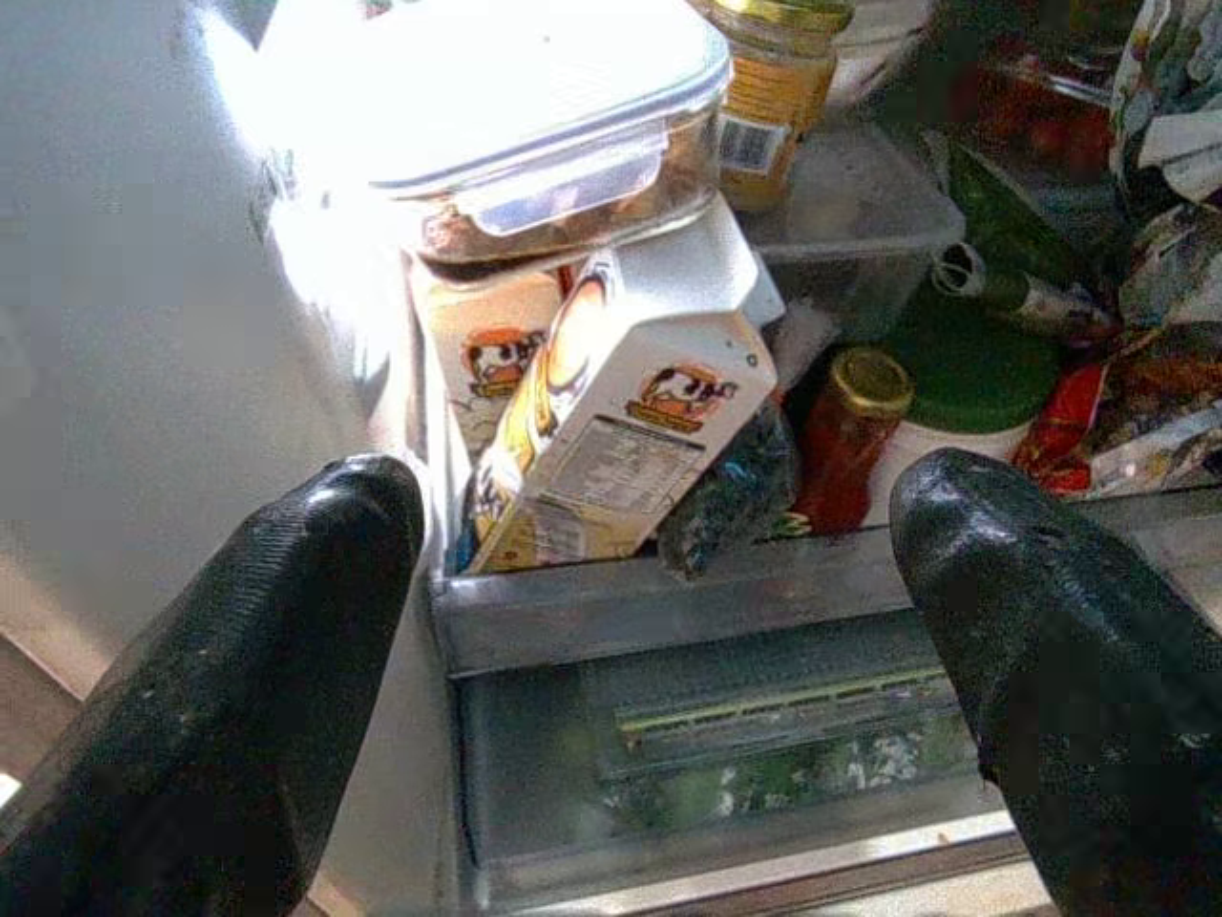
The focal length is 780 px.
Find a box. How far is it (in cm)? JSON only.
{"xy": [652, 371], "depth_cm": 29.1}
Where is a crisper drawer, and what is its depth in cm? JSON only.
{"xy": [554, 616], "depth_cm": 40.0}
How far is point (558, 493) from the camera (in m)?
0.338
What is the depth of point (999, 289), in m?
0.341
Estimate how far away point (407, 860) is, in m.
0.314
